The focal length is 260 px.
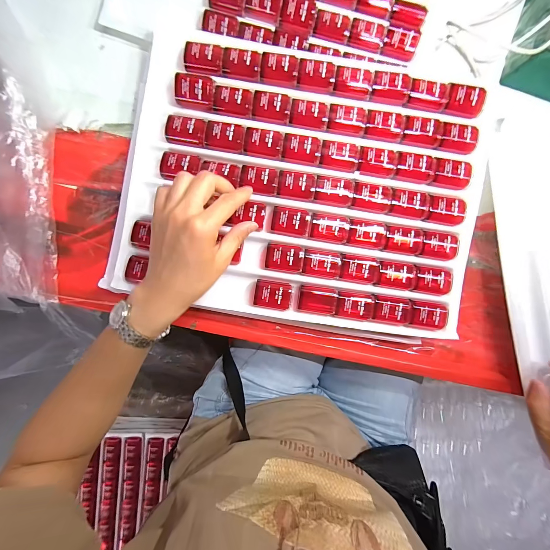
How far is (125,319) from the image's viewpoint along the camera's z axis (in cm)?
22.2

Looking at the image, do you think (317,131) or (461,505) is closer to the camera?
(317,131)

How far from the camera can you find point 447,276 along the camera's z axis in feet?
0.962

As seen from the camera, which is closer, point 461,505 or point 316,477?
point 316,477

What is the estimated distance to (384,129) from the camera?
0.289 metres

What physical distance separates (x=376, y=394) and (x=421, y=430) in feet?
0.916

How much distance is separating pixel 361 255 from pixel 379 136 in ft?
0.448

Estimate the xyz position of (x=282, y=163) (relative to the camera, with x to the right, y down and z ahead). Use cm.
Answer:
(0.9, -12.5, 28.8)

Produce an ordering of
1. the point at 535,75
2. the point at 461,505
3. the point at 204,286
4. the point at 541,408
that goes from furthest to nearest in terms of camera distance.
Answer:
the point at 461,505 → the point at 535,75 → the point at 541,408 → the point at 204,286

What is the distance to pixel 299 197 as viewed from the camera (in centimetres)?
28.8

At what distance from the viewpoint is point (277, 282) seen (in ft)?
0.956

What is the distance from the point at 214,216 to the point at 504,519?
0.747 meters

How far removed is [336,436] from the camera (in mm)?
321

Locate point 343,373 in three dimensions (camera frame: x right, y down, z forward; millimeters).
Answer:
(111, 159, 417)

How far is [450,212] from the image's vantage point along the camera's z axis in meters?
0.286

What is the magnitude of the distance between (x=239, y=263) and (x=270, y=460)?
22.3 centimetres

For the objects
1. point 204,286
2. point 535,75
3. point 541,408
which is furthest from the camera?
point 535,75

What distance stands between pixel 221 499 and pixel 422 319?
0.261 metres

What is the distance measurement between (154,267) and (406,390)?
0.381 m

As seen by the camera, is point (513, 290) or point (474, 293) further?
point (474, 293)

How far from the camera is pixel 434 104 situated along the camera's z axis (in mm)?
291

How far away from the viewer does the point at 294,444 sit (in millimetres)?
291

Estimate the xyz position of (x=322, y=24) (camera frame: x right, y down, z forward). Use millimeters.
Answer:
(57, -299, 308)
